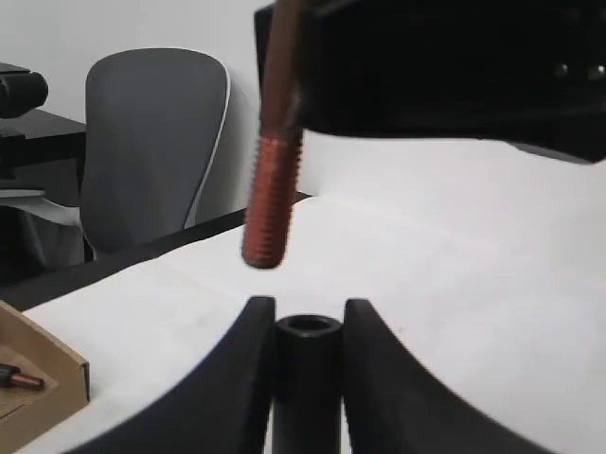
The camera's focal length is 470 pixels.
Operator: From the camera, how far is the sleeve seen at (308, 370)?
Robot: approx. 10.5 centimetres
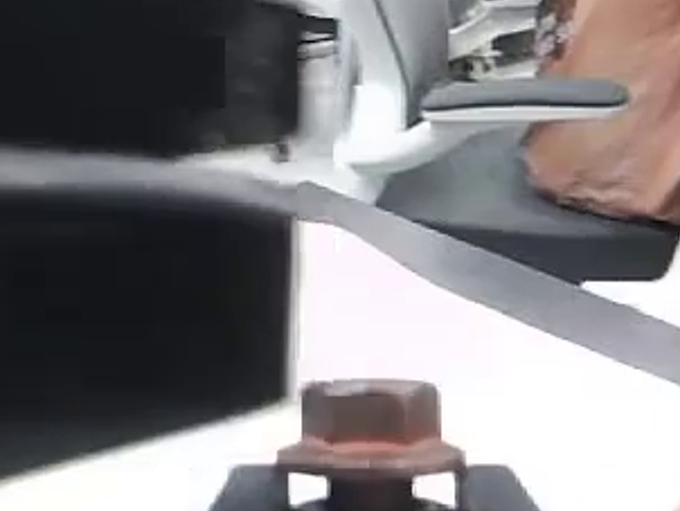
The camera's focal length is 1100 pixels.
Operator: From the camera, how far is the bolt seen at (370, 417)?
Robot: approx. 11.8 centimetres
